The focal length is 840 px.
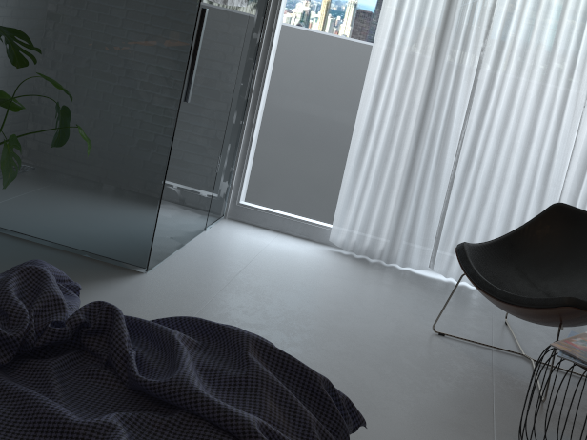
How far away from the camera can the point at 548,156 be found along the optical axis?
4602 mm

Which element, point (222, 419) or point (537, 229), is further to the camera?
point (537, 229)

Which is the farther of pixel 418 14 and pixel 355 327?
pixel 418 14

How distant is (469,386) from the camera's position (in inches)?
141

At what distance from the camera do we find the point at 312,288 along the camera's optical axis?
170 inches

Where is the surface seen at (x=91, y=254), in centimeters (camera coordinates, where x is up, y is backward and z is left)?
(-16, -411, 96)

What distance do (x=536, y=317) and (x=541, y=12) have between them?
1.81 m

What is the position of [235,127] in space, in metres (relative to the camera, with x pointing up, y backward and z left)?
(0.54, -4.89, 0.34)

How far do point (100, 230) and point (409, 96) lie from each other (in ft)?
6.10

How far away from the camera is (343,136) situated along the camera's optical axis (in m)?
4.98

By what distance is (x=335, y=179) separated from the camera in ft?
16.6

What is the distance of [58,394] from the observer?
1.82m

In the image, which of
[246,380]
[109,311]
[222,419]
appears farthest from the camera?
[109,311]

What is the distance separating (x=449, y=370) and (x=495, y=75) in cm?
174

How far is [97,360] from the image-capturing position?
6.51 ft

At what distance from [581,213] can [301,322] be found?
150 centimetres

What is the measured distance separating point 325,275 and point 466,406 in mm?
1333

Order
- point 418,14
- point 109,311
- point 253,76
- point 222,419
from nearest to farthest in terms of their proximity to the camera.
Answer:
1. point 222,419
2. point 109,311
3. point 418,14
4. point 253,76

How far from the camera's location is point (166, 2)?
12.3 feet

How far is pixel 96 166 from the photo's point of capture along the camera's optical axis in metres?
4.00

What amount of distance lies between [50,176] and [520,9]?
2.61 m

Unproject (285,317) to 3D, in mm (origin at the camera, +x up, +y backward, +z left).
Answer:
(-435, -3892, 34)

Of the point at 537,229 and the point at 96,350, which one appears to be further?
the point at 537,229
